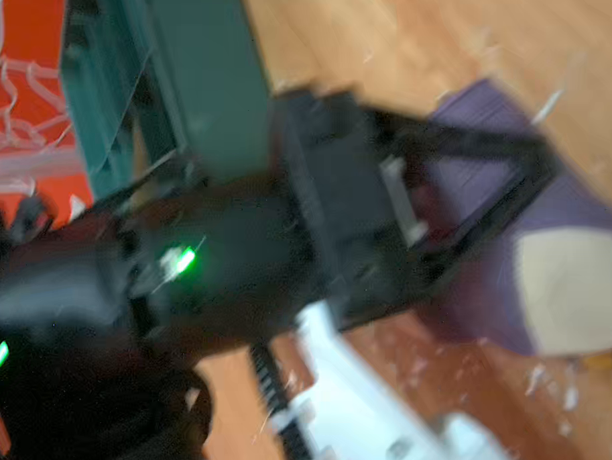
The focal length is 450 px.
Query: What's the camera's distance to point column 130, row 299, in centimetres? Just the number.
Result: 13.1
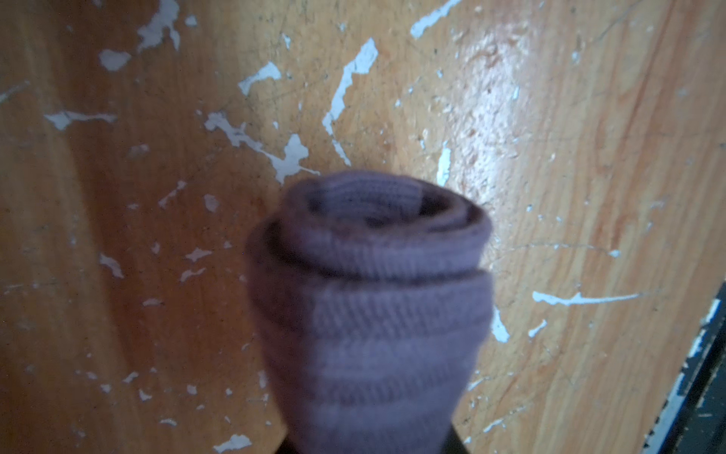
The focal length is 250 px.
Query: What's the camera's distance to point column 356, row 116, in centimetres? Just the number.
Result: 9.1
